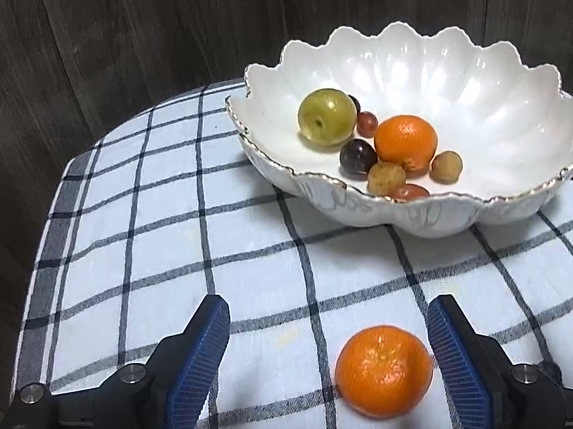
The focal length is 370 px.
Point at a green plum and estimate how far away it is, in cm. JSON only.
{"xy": [327, 116], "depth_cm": 28.8}
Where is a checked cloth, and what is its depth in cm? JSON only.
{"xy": [138, 230], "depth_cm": 26.5}
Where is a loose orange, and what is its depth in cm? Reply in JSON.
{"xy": [384, 371], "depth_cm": 14.8}
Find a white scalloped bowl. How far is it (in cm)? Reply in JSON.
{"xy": [546, 193], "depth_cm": 17.9}
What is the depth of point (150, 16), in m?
0.43
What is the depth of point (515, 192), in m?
0.25
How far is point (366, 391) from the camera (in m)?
0.14
